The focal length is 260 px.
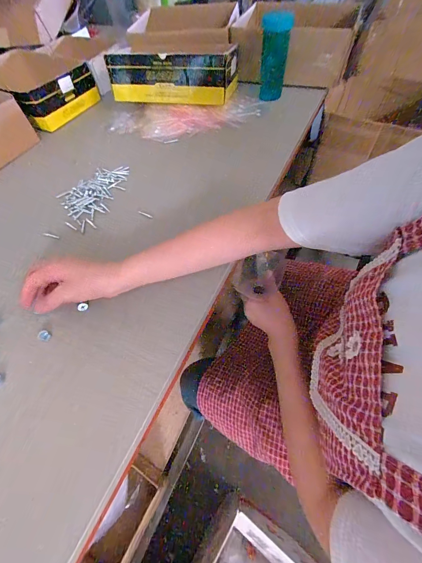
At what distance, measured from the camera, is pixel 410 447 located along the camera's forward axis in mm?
191

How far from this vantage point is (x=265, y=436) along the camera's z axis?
0.484 m

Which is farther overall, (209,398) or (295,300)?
(209,398)

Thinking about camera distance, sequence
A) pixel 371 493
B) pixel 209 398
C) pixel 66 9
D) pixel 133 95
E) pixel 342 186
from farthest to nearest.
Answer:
pixel 66 9
pixel 133 95
pixel 209 398
pixel 342 186
pixel 371 493

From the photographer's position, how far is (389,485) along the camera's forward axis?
19.5cm

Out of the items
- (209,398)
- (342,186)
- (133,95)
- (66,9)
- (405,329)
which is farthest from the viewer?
(66,9)

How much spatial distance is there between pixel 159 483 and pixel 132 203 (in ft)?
2.559

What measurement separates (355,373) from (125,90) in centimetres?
77.2

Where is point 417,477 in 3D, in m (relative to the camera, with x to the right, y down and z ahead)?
(0.140, 0.133, 0.183)

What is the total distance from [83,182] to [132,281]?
311mm

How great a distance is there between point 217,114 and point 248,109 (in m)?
0.092

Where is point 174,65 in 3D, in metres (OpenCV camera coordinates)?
(-0.084, -0.498, 0.571)

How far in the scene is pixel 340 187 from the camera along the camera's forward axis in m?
0.296

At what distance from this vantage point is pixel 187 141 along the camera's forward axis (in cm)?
63.0

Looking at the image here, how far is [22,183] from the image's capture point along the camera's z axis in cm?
58.0

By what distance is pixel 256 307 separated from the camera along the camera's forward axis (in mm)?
481

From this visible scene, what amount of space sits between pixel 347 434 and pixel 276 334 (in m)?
0.201

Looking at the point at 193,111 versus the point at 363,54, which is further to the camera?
the point at 363,54

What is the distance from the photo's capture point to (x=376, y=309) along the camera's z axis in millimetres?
248

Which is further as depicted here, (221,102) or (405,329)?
(221,102)

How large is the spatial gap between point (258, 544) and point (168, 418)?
15.57 inches

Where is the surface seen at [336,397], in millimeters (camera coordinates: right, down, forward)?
(127, 117, 268)

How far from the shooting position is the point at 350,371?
0.265m
